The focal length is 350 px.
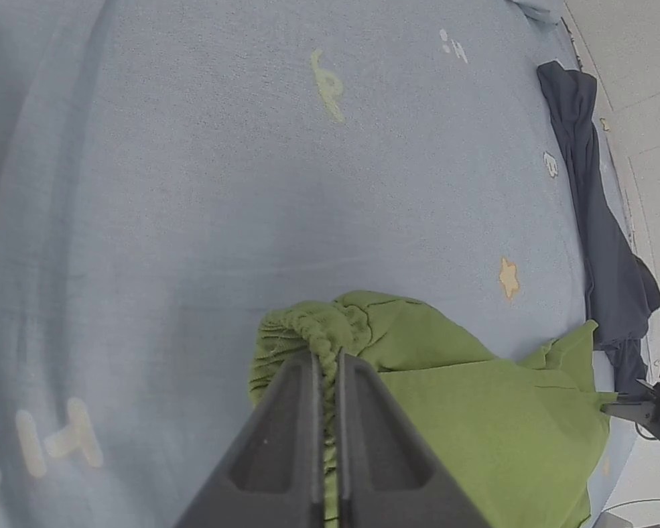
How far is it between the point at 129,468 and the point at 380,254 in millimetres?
163

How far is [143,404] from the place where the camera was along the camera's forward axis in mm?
127

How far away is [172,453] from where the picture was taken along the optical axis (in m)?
0.131

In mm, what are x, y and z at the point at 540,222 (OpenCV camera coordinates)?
(237, -37, 358)

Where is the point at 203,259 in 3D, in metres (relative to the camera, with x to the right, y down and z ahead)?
(-0.054, -0.001, 0.147)

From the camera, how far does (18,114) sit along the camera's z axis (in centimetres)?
10.1

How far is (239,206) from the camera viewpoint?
15.8 centimetres

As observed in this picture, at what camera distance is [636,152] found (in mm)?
690

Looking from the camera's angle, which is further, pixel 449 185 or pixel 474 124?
pixel 474 124

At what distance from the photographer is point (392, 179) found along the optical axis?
0.221 metres

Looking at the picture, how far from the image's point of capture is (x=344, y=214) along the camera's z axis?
0.194 metres

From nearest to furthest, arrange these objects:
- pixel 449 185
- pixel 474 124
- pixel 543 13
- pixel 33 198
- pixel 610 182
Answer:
pixel 33 198 → pixel 449 185 → pixel 474 124 → pixel 543 13 → pixel 610 182

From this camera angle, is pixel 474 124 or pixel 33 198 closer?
pixel 33 198

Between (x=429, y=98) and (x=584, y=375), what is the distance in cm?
35.4

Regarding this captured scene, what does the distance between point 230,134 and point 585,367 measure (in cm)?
44.0

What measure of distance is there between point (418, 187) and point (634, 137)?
2.947 ft

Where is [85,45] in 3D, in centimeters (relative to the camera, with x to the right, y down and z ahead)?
(-11.3, -9.2, 11.6)

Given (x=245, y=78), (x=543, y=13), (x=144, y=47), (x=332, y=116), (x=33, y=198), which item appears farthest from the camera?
(x=543, y=13)

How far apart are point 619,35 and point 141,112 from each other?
3.837 ft

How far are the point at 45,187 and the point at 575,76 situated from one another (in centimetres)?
65.1

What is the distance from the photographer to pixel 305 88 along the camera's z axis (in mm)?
187

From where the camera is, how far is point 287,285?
0.555 feet

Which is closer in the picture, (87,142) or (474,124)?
(87,142)
